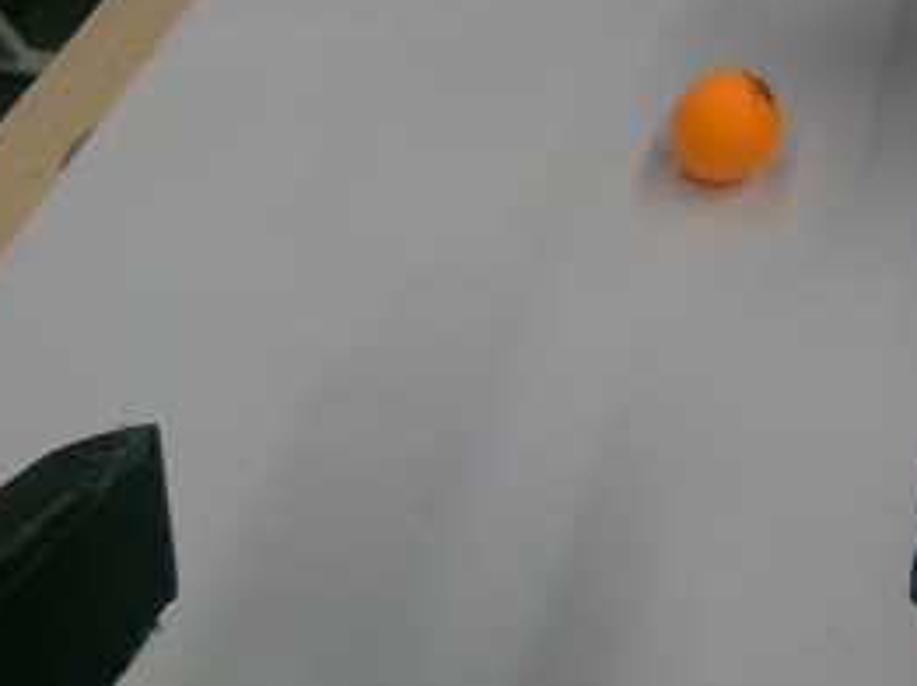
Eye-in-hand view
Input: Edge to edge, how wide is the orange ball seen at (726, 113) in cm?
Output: 3.8
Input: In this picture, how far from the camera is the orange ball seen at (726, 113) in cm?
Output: 27.1
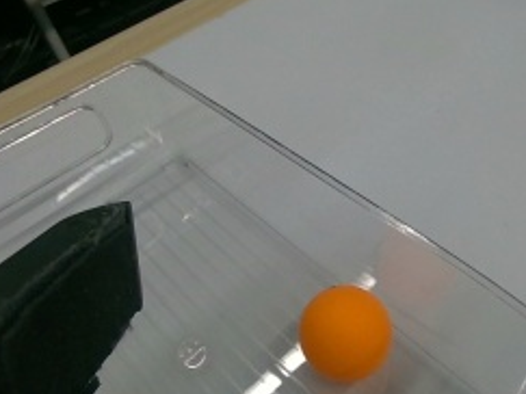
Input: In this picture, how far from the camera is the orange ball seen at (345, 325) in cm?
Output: 19.1
